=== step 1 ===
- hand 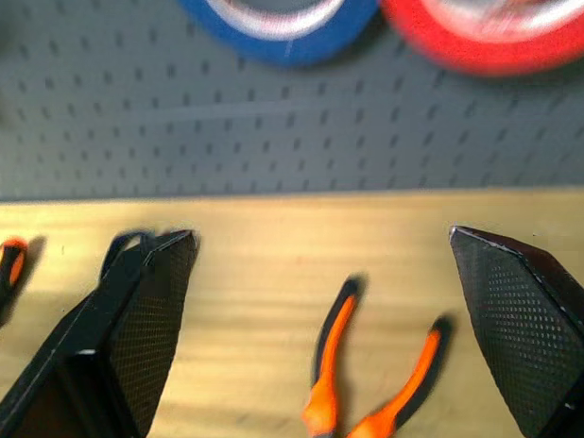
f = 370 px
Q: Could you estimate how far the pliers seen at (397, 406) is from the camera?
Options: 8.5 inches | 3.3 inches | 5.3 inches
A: 8.5 inches
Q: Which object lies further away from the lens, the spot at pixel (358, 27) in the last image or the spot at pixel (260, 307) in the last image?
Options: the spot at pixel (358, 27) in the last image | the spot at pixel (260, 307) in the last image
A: the spot at pixel (260, 307) in the last image
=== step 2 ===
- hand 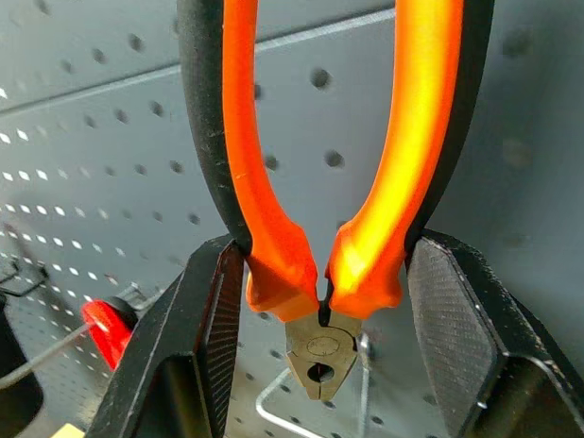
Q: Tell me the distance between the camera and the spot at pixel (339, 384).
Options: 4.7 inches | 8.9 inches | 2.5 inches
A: 4.7 inches
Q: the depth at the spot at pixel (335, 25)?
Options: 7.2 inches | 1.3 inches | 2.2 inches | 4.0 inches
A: 4.0 inches
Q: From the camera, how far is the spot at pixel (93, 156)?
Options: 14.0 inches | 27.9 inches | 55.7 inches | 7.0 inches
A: 7.0 inches
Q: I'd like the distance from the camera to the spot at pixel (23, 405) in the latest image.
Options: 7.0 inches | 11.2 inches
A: 11.2 inches
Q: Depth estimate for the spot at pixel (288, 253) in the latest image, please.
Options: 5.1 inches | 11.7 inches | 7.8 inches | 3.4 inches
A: 3.4 inches
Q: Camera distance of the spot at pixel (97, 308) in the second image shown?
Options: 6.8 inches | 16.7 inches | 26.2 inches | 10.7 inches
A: 6.8 inches
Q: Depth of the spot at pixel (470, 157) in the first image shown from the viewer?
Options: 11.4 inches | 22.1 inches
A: 11.4 inches
